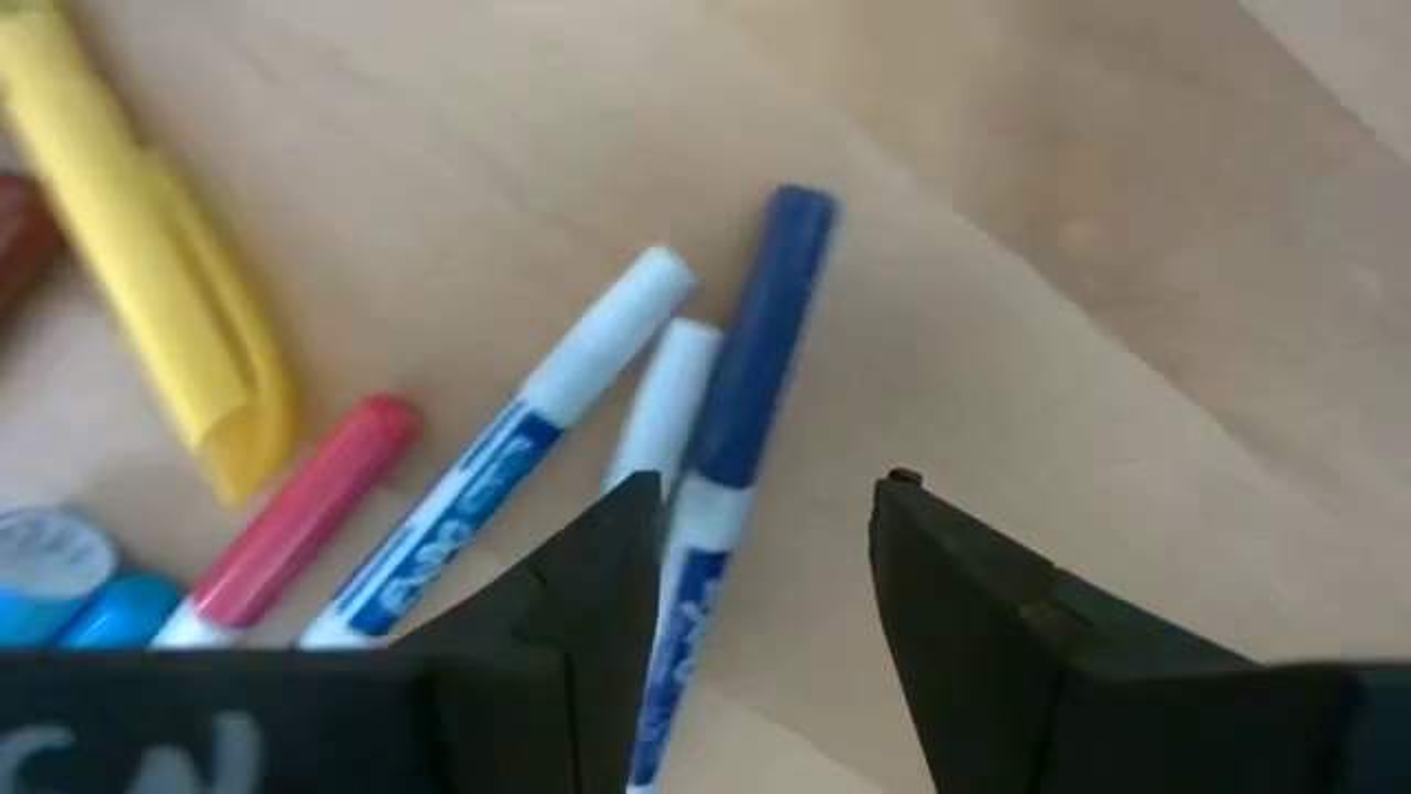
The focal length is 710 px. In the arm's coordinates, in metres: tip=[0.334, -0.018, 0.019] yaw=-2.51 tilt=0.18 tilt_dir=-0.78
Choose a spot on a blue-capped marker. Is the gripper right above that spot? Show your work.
Blue-capped marker: at (755, 331)
Where the gripper would land: (773, 484)
Error right in the picture ≈ -0.004 m
Error up in the picture ≈ 0.027 m
Picture right, in the arm's axes = (cos(yaw), sin(yaw)) = (cos(-2.51), sin(-2.51)) = (-0.807, -0.590)
Picture up, in the arm's axes = (-sin(yaw), cos(yaw)) = (0.590, -0.807)
Move = error right · picture right + error up · picture up = -0.004 · (-0.807, -0.590) + 0.027 · (0.590, -0.807) = (0.019, -0.019) m
Goal = tip + move = (0.334, -0.018) + (0.019, -0.019) = (0.353, -0.037) m
Distance to move = √(0.019² + (-0.019)²) = 0.027 m
Lined up (within 0.02 m)? 0.027 ≥ 0.02, so no
